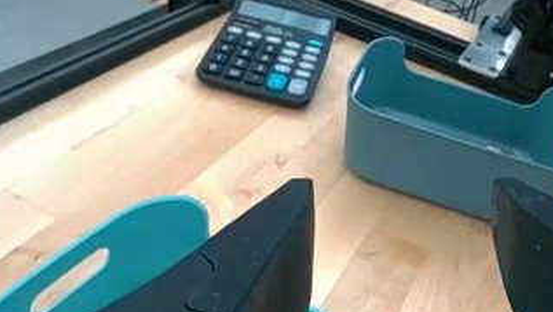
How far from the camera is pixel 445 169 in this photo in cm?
43.9

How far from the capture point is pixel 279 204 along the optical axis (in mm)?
95

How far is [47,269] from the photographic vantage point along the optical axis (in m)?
0.294

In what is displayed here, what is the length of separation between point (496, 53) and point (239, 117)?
33.7 centimetres

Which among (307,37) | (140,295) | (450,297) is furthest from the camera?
(307,37)

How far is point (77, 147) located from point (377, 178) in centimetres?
24.6

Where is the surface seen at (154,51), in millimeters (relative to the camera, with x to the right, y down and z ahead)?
(-126, -110, 606)

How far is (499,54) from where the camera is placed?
656mm

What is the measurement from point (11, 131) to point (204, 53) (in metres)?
0.212

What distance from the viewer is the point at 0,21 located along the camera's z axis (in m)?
2.211

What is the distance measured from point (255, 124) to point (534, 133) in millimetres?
268

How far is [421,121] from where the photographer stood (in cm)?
55.9

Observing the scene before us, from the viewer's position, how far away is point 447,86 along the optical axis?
0.539 metres

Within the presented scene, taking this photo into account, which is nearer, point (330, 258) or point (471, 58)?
point (330, 258)

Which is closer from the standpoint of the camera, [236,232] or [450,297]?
[236,232]

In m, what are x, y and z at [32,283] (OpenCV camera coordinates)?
(-0.114, 0.059, 0.290)

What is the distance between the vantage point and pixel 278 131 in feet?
1.735

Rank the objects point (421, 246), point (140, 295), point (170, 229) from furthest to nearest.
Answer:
point (421, 246), point (170, 229), point (140, 295)

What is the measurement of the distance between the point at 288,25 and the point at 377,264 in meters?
0.312

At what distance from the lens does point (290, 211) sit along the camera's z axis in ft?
0.300

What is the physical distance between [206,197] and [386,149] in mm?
146

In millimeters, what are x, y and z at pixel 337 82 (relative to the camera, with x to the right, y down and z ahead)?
(67, -80, 609)
